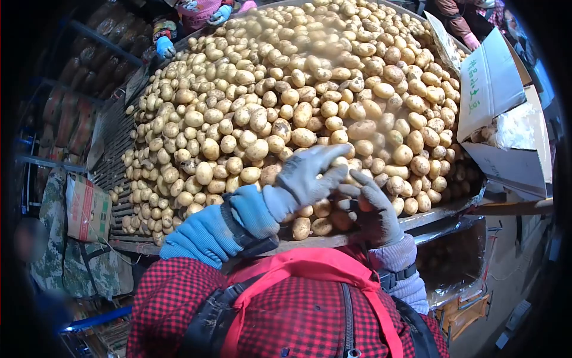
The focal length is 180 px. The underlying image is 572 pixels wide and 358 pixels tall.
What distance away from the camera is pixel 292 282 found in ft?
1.152

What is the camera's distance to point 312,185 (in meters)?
0.278

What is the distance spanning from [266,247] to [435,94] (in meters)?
0.582

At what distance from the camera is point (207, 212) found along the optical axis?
27.3cm

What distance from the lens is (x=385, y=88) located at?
14.56 inches

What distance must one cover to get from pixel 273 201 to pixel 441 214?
436 mm

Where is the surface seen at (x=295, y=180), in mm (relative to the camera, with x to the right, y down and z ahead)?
(9, -4, 278)

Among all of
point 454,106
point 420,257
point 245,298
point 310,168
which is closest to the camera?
point 245,298

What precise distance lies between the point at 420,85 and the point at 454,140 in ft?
0.620

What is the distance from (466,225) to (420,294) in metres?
0.273

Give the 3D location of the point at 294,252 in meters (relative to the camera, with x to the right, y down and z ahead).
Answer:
(0.008, 0.110, 0.274)

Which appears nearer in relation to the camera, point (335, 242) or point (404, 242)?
point (404, 242)

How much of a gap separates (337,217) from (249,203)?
237 millimetres

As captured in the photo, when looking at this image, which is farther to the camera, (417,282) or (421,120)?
(421,120)

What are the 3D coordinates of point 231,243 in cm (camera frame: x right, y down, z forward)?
(-9.2, 9.6, 26.9)

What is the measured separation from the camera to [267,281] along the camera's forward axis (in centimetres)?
18.2

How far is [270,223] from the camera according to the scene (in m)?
0.272

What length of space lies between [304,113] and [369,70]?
0.226 meters

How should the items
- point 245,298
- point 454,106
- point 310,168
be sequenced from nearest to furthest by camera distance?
1. point 245,298
2. point 310,168
3. point 454,106

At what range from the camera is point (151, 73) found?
26.85 inches

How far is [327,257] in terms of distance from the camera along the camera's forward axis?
10.83 inches

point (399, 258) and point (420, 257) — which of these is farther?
point (420, 257)

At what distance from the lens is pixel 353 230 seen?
39.9cm
